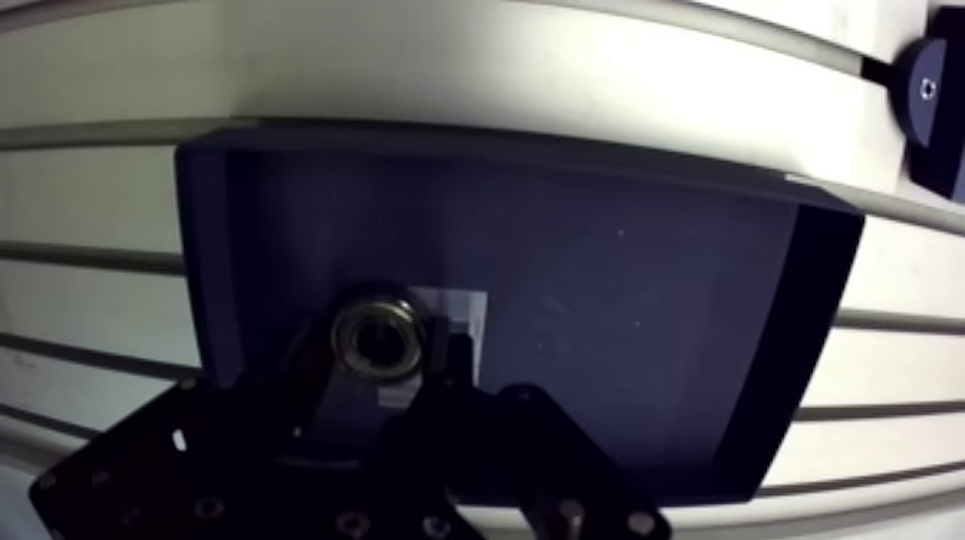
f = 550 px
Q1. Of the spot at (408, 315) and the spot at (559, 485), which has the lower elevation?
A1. the spot at (408, 315)

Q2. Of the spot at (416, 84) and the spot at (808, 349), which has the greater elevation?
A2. the spot at (808, 349)

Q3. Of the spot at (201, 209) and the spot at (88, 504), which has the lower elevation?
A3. the spot at (201, 209)

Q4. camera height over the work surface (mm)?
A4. about 169 mm

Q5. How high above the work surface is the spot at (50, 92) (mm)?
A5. about 0 mm

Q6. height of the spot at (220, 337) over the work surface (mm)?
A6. about 30 mm

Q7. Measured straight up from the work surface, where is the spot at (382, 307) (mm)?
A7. about 17 mm

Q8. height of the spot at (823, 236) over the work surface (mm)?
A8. about 18 mm

